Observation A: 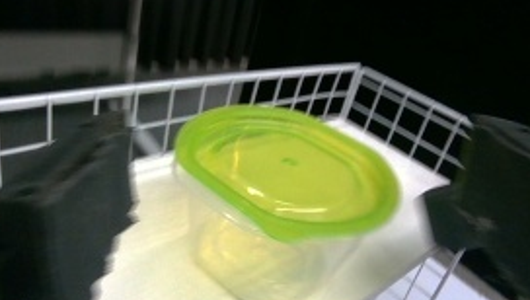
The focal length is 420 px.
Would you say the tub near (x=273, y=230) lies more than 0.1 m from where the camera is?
yes
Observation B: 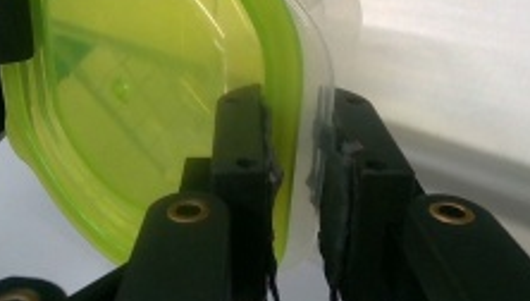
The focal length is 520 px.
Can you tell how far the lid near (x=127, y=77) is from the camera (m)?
0.142 m
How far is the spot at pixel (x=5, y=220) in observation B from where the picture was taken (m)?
0.480 m
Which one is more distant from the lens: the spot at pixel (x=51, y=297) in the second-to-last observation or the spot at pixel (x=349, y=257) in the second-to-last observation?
the spot at pixel (x=349, y=257) in the second-to-last observation
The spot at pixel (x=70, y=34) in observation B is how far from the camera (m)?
0.145 m
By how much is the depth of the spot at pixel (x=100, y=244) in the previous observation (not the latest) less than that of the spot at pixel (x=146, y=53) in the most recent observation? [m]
0.058 m
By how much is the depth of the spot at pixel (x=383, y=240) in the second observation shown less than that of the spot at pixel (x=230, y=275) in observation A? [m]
0.129 m
